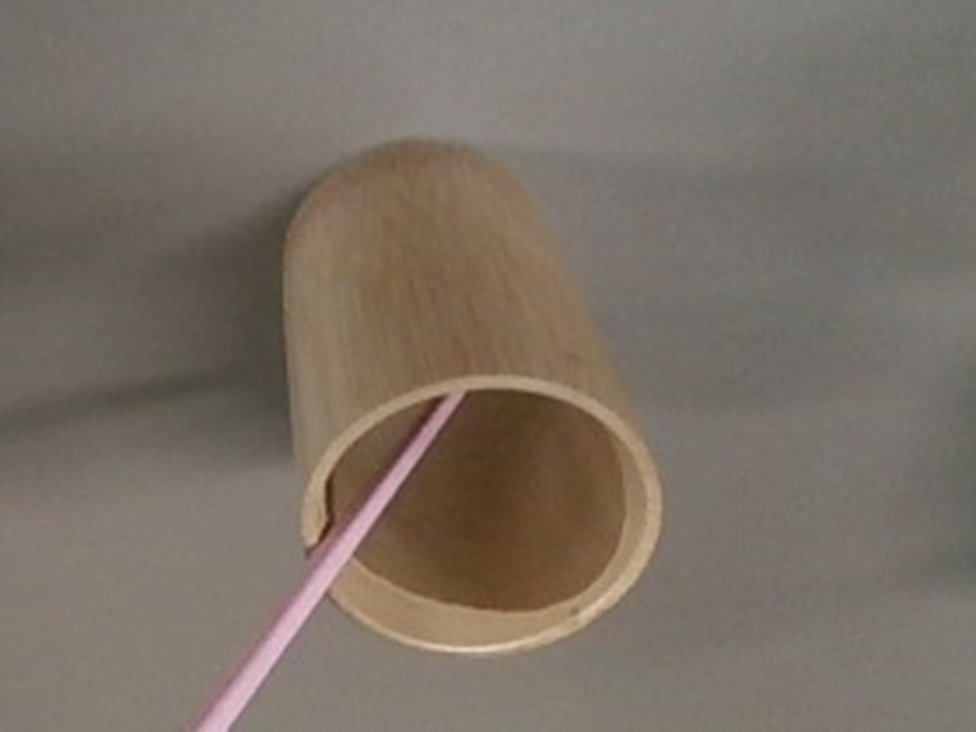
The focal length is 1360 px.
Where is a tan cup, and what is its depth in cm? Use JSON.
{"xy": [428, 281], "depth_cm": 31.6}
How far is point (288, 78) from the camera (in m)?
0.37
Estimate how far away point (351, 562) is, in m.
0.33
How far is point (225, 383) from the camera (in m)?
0.43
